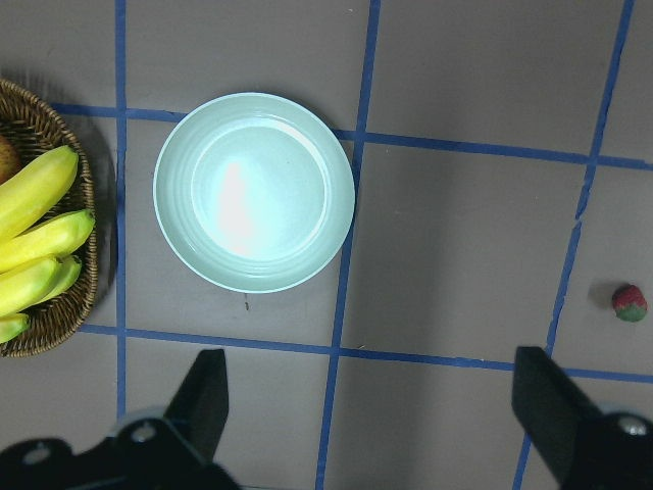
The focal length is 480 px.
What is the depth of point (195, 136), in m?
0.46
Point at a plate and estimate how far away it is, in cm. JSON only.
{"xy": [252, 189], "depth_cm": 47.8}
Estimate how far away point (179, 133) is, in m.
0.45
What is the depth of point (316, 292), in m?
0.51
